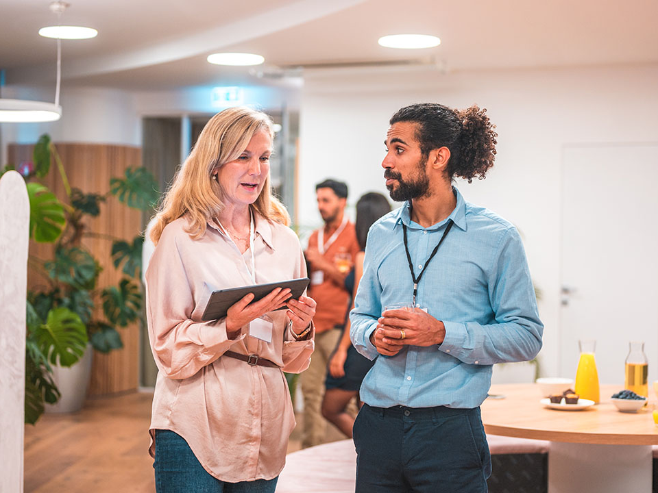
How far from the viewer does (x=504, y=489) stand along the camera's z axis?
3734mm

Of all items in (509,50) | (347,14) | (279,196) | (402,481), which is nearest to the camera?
(402,481)

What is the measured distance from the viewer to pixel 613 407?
308 centimetres

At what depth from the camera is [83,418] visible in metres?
6.61

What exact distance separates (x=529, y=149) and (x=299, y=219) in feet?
5.93

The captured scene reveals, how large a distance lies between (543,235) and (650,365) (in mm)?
1204

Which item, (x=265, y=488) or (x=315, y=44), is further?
(x=315, y=44)

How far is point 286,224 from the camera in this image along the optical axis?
2284 mm

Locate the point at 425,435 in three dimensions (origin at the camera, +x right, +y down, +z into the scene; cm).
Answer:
(23, 44, 193)

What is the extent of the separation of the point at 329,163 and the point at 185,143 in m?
1.98

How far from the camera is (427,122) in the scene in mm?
2075

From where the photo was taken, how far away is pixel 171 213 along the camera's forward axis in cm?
209

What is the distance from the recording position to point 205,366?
2.03 m

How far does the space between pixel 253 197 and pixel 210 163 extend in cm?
13

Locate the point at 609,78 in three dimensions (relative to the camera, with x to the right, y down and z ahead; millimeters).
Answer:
(2002, -1200, 5877)

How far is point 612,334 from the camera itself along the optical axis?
5943 mm

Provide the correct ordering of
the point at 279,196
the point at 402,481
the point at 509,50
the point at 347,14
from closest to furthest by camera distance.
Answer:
the point at 402,481
the point at 347,14
the point at 509,50
the point at 279,196

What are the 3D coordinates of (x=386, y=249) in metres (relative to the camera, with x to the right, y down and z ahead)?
(0.15, 0.01, 2.14)

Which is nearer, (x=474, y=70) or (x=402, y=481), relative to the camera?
(x=402, y=481)

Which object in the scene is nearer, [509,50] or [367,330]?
[367,330]

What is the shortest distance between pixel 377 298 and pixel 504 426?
2.46ft

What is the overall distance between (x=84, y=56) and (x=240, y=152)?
4.90 metres

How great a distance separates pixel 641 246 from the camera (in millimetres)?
5868
